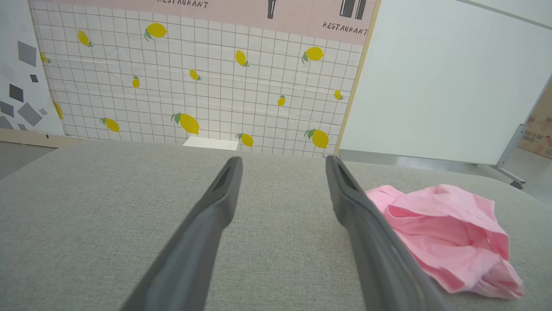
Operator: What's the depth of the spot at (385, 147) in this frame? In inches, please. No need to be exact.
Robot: Estimated at 46 inches.
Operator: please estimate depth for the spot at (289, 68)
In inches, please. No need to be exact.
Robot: About 33 inches.
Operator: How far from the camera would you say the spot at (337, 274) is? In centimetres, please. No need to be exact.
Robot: Depth: 22 centimetres.
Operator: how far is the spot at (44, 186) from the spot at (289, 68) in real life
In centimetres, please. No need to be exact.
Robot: 76 centimetres
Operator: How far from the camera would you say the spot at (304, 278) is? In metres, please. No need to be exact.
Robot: The camera is 0.21 metres from the spot at (304, 278).
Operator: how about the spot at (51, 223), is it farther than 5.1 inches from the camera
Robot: Yep.
